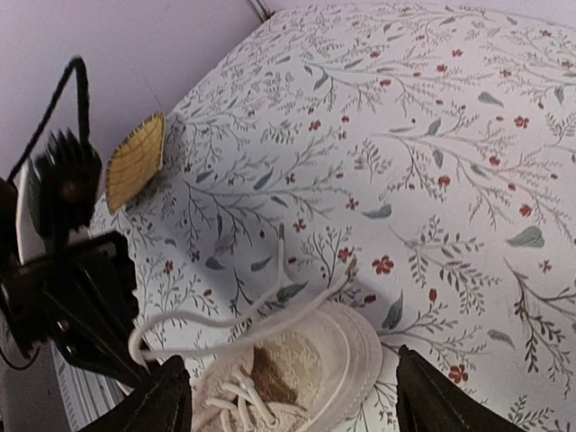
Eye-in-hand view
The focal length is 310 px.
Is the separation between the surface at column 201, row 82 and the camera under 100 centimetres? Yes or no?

Yes

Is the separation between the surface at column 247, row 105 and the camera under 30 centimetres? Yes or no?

No

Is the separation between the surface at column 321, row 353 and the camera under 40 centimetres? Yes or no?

Yes

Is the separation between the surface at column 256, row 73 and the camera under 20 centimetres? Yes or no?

No

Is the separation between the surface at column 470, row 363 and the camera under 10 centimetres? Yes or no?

No

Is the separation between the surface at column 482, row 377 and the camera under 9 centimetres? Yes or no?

No

